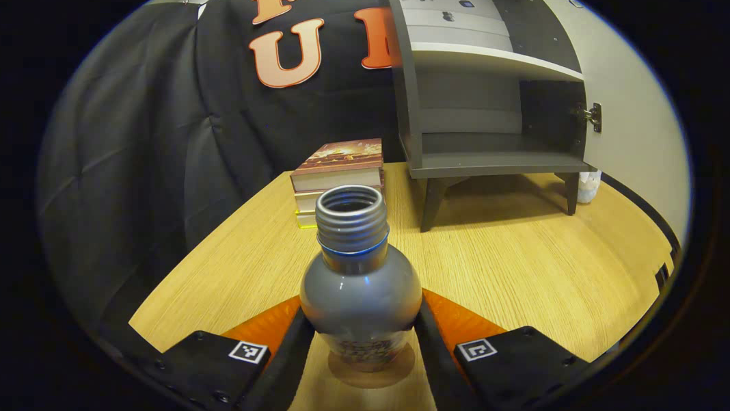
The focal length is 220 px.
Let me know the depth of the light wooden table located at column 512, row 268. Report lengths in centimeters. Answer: 28.7
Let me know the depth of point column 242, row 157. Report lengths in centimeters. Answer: 86.0
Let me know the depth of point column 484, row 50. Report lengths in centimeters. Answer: 19.5
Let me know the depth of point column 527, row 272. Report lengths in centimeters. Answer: 26.9
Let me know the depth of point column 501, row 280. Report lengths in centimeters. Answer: 27.3
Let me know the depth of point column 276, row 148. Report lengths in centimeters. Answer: 83.4
